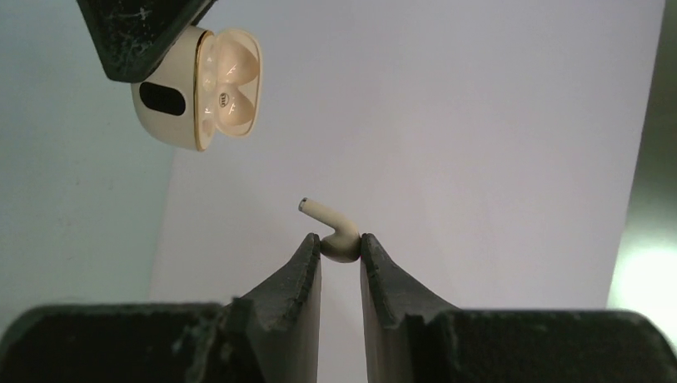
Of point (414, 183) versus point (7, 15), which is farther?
point (414, 183)

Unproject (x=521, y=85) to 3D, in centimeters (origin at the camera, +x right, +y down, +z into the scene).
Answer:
(36.9, -21.4, 71.5)

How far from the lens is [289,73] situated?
0.734m

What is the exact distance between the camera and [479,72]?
2.359ft

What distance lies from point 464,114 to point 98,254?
691 millimetres

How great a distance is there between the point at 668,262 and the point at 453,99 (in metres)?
1.370

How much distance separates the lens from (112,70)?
0.131 meters

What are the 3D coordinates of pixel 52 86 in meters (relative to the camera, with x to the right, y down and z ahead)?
(-0.326, -0.120, 0.409)

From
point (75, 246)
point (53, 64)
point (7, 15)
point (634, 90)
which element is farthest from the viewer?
point (634, 90)

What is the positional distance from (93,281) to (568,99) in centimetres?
91.2

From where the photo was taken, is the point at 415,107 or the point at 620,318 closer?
the point at 620,318

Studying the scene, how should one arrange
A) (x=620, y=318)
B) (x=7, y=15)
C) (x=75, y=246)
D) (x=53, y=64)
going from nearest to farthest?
(x=620, y=318)
(x=7, y=15)
(x=53, y=64)
(x=75, y=246)

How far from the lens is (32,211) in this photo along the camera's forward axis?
412mm

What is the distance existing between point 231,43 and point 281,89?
1.974ft

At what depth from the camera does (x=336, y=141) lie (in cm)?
73.0

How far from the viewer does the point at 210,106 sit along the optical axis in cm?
15.7

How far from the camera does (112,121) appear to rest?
523mm

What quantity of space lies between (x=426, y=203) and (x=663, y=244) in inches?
52.30

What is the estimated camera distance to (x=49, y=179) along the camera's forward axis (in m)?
0.427

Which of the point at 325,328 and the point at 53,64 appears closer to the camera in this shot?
the point at 53,64

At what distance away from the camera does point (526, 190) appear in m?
0.715

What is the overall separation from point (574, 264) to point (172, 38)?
2.697ft

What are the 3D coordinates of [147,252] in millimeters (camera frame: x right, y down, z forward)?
(-373, 120, 701)
